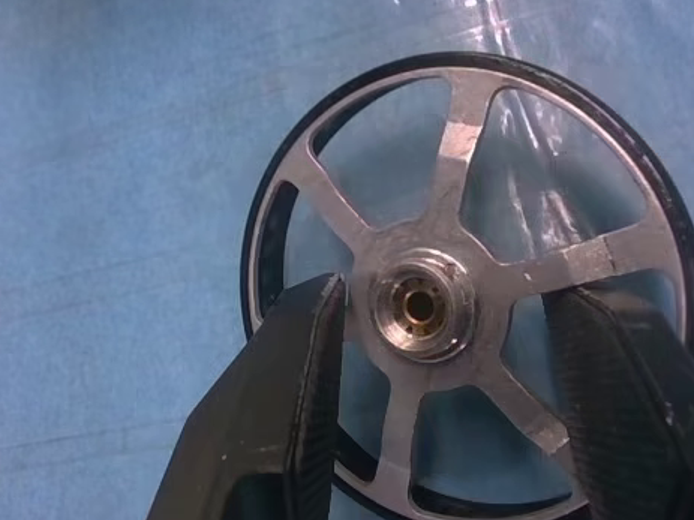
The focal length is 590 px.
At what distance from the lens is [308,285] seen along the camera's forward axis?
95mm

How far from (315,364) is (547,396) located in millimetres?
50

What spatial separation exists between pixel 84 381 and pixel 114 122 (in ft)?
0.22

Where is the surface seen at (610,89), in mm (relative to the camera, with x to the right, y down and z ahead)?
(55, -36, 119)

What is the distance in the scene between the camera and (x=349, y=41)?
0.14 m

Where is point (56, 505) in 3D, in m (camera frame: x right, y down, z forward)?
(-0.073, 0.062, 0.152)

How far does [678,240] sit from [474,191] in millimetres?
42

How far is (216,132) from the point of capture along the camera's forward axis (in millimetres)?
146

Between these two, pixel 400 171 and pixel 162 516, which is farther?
pixel 400 171

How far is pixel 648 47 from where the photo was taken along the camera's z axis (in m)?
0.12

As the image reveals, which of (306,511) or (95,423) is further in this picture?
(95,423)

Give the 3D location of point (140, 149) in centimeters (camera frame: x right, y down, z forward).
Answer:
(-5.3, -2.9, 15.3)

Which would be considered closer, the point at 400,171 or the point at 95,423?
the point at 400,171

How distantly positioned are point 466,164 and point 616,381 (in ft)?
0.15

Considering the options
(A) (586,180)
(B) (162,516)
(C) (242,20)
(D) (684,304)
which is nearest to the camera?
(B) (162,516)

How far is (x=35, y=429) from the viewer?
156mm

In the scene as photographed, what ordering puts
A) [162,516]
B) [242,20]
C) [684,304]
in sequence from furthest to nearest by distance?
1. [242,20]
2. [684,304]
3. [162,516]

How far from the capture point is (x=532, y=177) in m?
0.12

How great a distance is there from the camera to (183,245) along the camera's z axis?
0.15 m

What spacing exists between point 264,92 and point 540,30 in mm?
66

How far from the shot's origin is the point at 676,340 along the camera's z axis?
0.07m

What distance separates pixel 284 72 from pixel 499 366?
88 mm

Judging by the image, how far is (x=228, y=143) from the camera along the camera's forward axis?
0.14 metres
